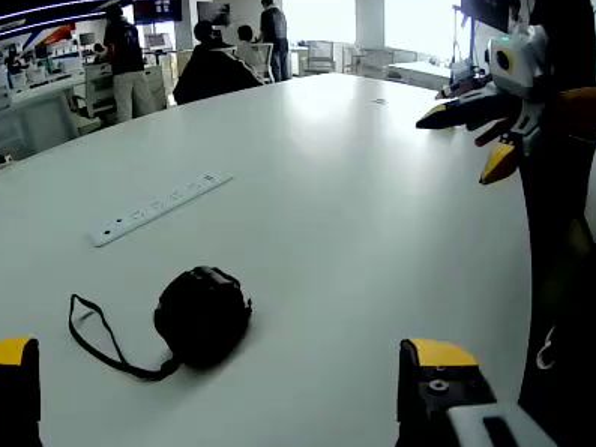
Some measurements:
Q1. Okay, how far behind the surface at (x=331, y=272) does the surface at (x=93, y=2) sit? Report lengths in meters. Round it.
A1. Approx. 4.0 meters

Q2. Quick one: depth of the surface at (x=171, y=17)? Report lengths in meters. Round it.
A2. Approx. 3.0 meters

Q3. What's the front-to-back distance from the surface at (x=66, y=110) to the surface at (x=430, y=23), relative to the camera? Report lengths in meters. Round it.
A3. Approx. 3.4 meters

